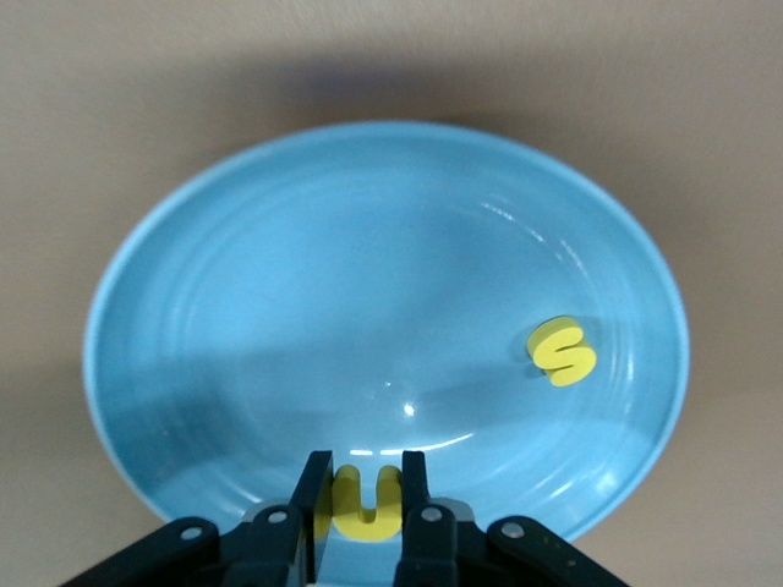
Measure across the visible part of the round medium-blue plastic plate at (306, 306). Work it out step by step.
Real span ≈ 18.1 cm
Edges: (88, 320), (688, 337)
Span in the image = √((688 - 88)² + (337 - 320)²) = 600 px
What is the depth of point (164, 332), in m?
0.16
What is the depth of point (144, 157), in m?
0.14
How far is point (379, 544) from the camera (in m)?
0.21
